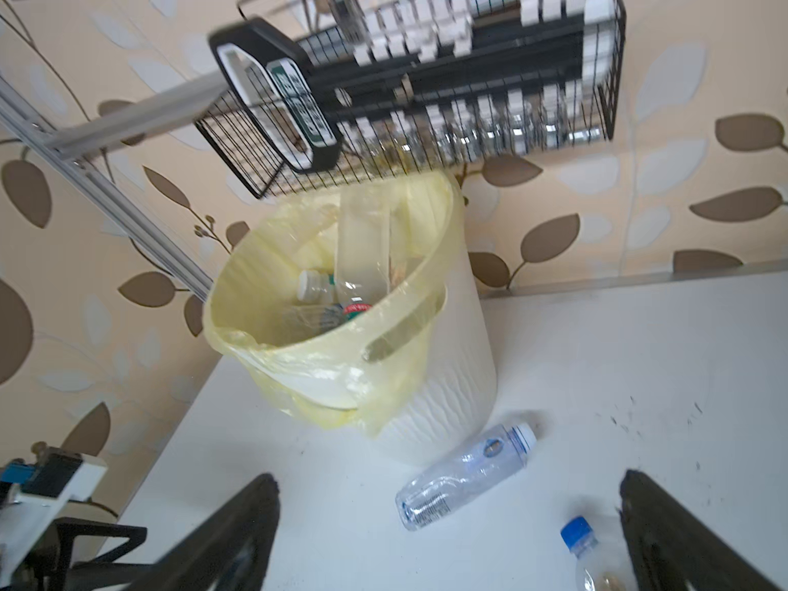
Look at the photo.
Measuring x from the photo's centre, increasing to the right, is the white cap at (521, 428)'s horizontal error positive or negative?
Positive.

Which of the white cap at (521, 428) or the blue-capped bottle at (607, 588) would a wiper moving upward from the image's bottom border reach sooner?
The blue-capped bottle.

